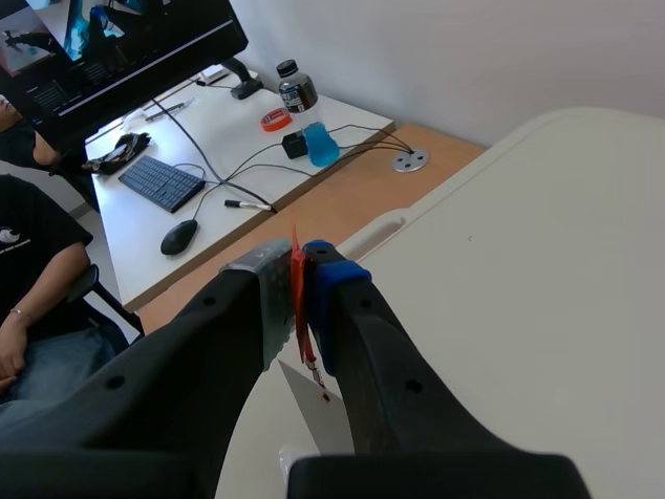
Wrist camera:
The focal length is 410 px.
| the keyboard located at (163, 182) distance from viewpoint | 111.0cm |
| the surface at (359, 26) distance from lens | 85.1cm |
| depth of the surface at (227, 202) | 92.6cm |
| the person located at (28, 259) vs the surface at (433, 45) nearer | the surface at (433, 45) |
| distance from the keyboard located at (163, 182) to the person located at (28, 259) | 39.4cm |
| the surface at (227, 202) to the surface at (433, 45) dist | 53.2cm |
